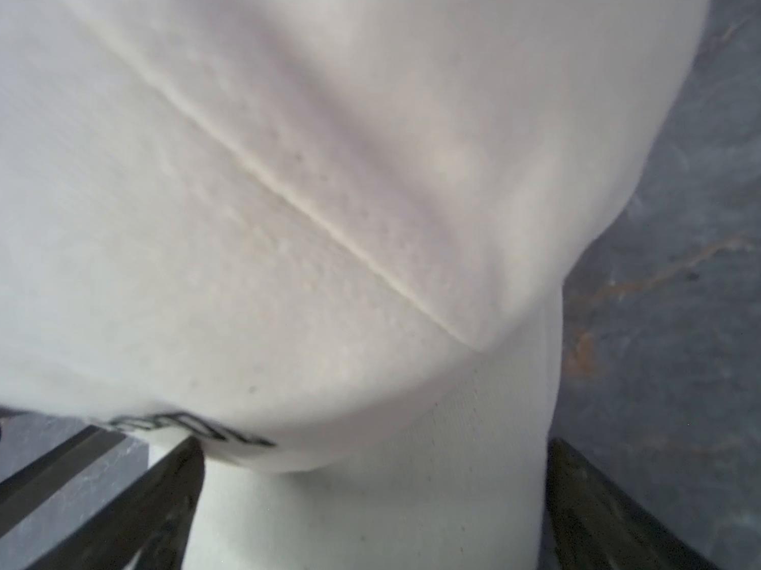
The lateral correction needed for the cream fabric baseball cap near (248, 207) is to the left.
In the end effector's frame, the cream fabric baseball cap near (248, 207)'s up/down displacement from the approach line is seventy-three millimetres up.
